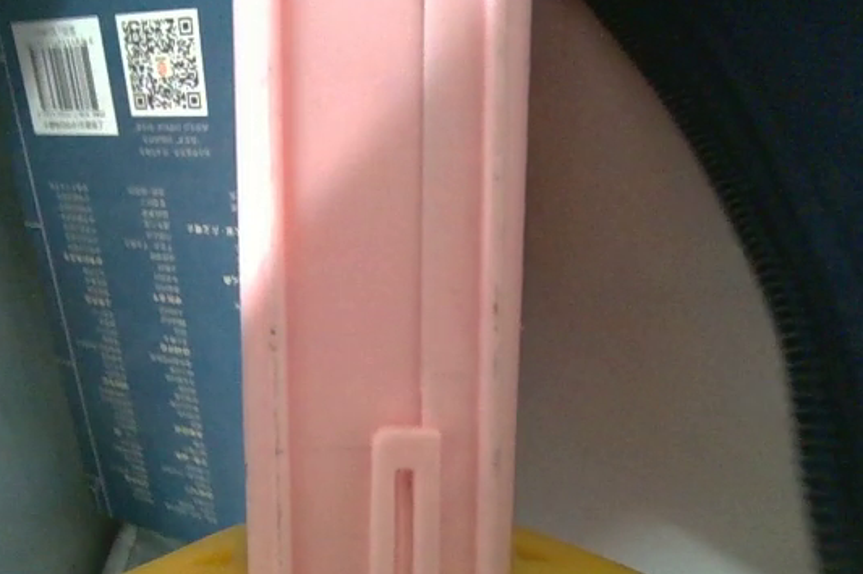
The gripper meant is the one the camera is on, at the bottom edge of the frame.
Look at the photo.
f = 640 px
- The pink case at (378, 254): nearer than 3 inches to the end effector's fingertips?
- Yes.
